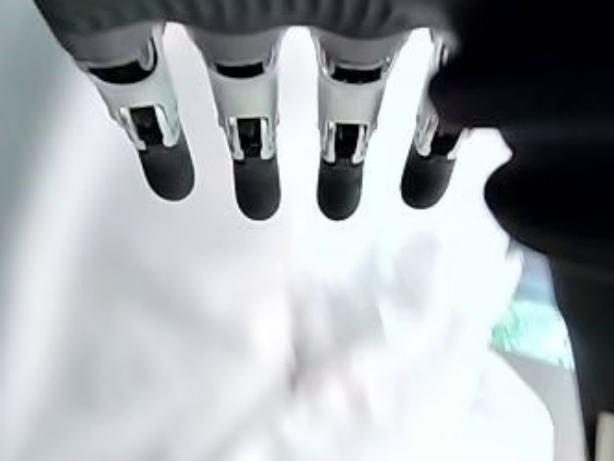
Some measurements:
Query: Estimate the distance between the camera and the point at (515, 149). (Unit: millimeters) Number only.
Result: 64
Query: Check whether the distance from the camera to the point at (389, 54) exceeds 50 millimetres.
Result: Yes
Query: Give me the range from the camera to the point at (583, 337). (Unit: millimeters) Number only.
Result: 68
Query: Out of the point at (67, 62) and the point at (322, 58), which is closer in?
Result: point at (322, 58)
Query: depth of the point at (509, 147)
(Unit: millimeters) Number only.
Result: 65
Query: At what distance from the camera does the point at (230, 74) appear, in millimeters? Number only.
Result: 126
